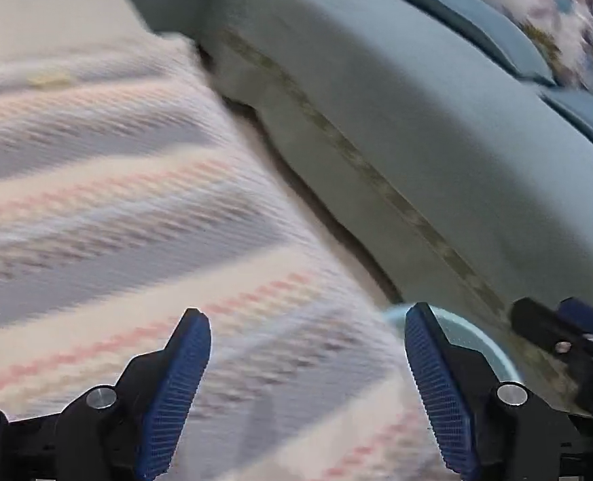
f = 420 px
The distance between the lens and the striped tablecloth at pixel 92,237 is two hundred sixty millimetres.
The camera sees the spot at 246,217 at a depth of three hundred twenty-two millimetres.
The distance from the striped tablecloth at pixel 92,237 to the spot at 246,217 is one hundred eighteen millimetres.
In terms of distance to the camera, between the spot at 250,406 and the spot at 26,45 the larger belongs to the spot at 26,45.
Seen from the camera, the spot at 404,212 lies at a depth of seven hundred sixty-seven millimetres.
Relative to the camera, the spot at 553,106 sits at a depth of seven hundred ninety-four millimetres.
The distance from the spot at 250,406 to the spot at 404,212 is six hundred six millimetres.
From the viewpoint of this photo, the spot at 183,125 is three hundred seventy-two millimetres away.
